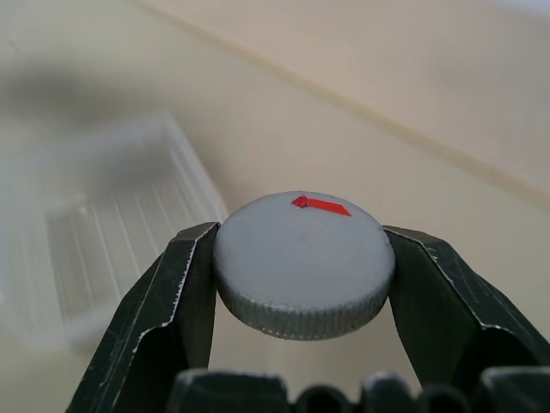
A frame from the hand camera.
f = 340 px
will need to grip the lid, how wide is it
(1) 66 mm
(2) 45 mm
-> 2
